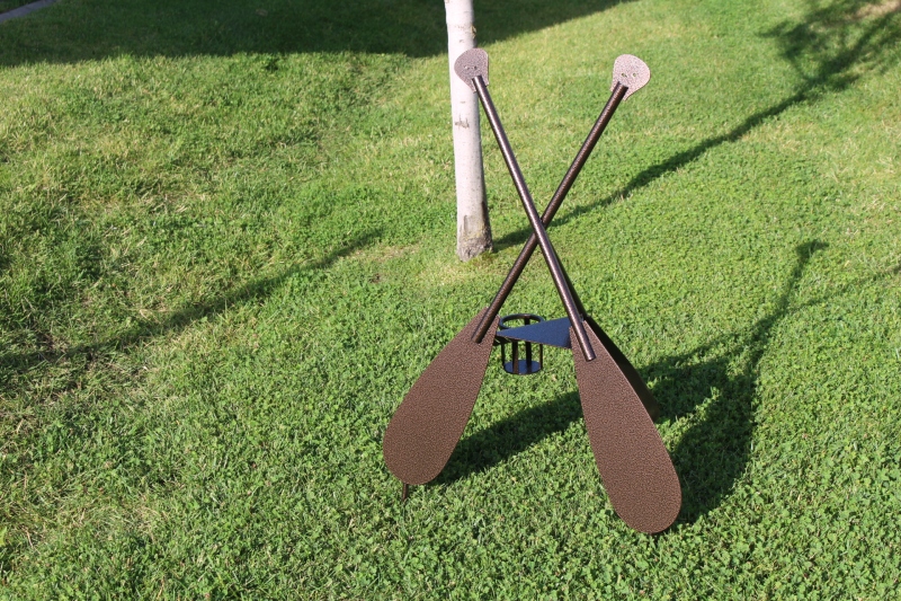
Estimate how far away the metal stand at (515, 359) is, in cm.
368.4
